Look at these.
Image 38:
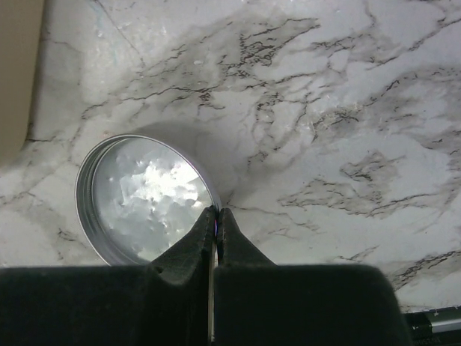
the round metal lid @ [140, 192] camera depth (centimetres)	15.6
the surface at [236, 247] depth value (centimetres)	9.5
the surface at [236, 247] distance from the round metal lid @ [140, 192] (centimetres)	8.0
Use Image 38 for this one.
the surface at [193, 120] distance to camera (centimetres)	16.6
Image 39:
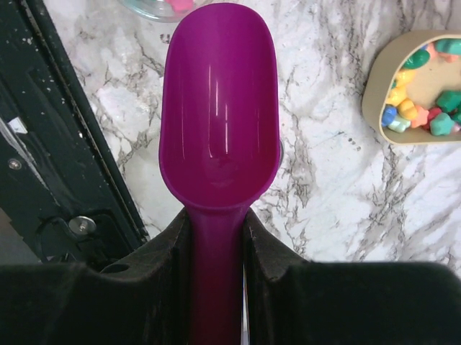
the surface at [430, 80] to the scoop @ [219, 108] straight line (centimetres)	25.8
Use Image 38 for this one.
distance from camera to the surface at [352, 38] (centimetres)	14.5
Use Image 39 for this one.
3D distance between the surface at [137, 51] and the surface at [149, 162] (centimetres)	11.4
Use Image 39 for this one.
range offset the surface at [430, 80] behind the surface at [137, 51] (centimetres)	4.4
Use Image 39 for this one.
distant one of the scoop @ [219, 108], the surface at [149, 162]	surface at [149, 162]
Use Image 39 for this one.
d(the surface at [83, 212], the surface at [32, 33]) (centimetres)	19.1
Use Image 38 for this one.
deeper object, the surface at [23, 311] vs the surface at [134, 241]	surface at [134, 241]
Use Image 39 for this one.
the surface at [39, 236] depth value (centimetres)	34.1
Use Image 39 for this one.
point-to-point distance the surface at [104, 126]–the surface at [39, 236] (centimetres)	17.7
